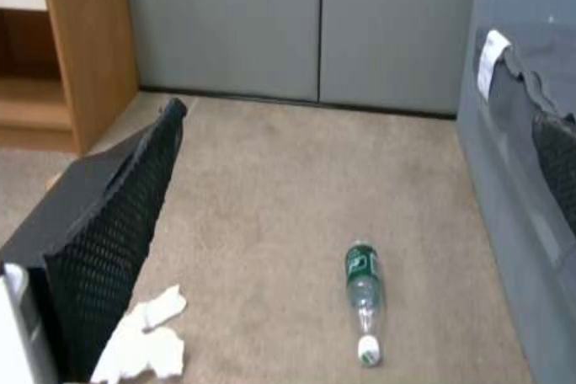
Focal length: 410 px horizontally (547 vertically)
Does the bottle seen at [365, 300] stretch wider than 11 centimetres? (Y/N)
N
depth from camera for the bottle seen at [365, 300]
~63.9 centimetres
